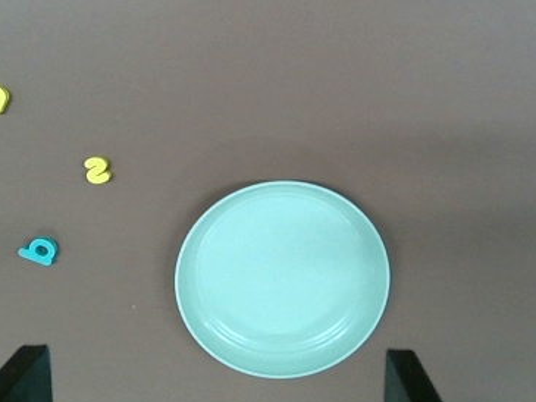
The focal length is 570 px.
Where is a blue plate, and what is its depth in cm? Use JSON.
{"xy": [281, 269], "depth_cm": 54.5}
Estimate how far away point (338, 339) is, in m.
0.55
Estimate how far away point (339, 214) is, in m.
0.53
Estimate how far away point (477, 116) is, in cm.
51.7
